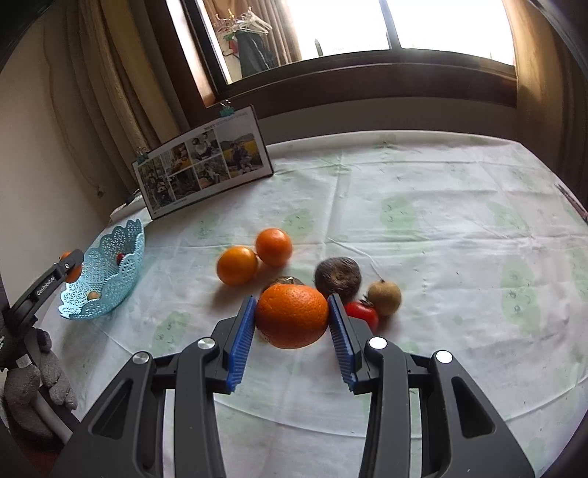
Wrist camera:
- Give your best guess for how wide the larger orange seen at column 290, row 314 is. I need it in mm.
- 36mm.
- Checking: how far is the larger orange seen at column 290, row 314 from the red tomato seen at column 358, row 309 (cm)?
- 6.4cm.
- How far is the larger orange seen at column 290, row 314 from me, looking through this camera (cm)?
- 10.1cm.
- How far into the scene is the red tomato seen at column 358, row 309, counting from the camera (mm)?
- 144mm.
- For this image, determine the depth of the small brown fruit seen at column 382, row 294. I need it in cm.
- 14.9cm.
